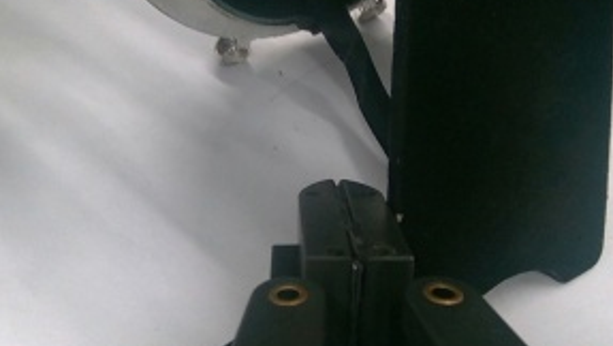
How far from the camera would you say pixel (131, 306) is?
Maybe 0.117 m.
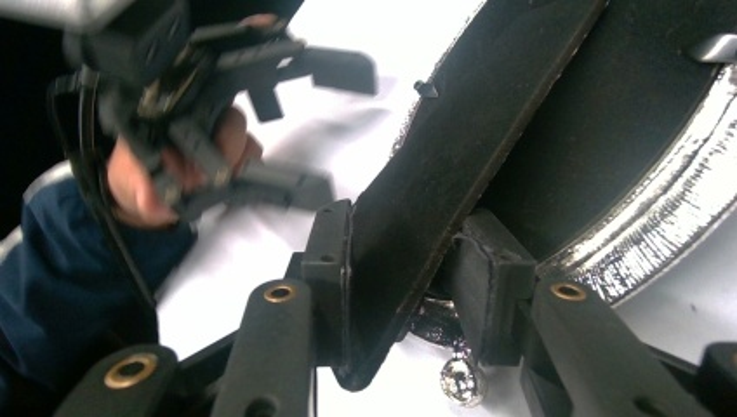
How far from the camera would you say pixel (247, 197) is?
Maybe 0.173 m.
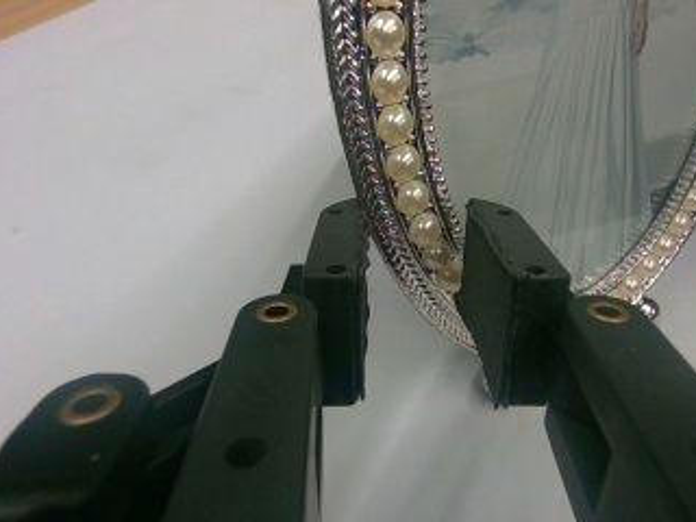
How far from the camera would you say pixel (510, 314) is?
Maybe 0.075 m.
